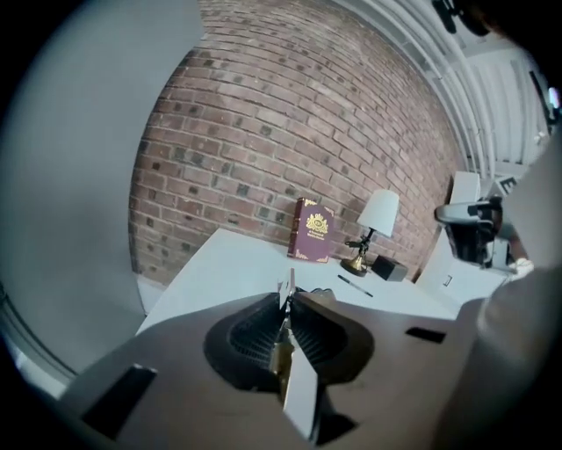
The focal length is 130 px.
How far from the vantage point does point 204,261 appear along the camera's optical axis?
0.906 ft

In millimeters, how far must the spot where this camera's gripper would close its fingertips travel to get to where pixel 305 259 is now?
351

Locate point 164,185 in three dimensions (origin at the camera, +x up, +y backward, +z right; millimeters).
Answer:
(149, -399, -454)

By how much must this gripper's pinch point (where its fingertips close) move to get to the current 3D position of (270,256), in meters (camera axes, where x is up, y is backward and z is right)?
(-0.051, -0.317, -0.050)

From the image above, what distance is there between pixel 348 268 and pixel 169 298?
0.597m

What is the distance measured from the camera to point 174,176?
0.399 meters

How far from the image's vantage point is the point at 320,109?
0.429m

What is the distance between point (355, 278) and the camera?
0.479 metres

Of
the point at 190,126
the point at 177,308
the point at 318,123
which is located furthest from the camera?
the point at 318,123

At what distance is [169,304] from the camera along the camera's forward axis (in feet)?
0.474

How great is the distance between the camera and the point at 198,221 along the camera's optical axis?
465 mm

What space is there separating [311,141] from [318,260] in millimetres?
458

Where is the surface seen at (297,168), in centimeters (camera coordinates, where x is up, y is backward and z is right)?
(21.8, -48.6, 5.6)

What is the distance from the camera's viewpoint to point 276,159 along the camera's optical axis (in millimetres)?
461

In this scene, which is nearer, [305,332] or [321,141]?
[305,332]

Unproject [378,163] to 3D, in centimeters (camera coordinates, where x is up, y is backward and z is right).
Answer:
(31.1, -54.6, 47.9)

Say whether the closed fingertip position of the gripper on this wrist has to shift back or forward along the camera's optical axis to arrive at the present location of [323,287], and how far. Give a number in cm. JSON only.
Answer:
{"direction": "forward", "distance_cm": 23.8}

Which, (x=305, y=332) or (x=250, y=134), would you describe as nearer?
(x=305, y=332)

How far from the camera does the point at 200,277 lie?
0.229 meters

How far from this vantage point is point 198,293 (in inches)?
7.49

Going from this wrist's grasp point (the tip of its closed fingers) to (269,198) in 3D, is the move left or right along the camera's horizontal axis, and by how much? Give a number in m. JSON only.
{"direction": "left", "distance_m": 0.060}

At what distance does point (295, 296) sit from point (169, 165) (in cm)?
59.1

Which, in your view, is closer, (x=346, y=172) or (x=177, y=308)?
(x=177, y=308)

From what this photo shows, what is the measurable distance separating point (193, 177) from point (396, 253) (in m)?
1.271

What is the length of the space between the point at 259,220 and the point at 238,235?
0.330 ft

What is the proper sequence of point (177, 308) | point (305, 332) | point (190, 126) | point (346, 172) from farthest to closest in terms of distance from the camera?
point (346, 172)
point (190, 126)
point (177, 308)
point (305, 332)

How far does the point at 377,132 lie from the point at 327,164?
1.182 ft
